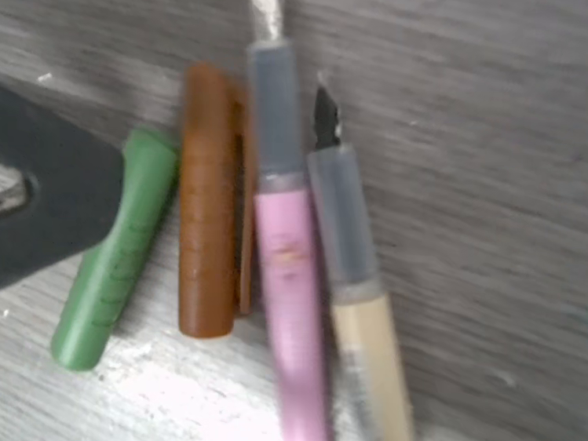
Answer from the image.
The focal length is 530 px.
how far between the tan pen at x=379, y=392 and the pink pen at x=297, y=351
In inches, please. They're about 0.8 in apart.
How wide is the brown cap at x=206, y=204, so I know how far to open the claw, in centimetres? Looks like 1.7 cm.
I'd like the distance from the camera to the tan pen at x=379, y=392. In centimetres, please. About 11.4 cm.
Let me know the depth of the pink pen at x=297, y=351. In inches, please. 4.6 in, roughly.
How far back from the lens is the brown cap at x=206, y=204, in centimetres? The brown cap at x=206, y=204 sits about 11.9 cm away.
